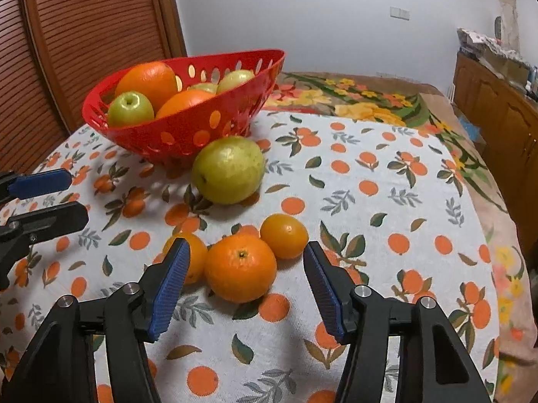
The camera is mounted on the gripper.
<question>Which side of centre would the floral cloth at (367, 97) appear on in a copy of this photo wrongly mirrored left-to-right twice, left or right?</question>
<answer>Right</answer>
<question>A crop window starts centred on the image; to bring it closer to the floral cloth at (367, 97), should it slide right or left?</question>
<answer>Right</answer>
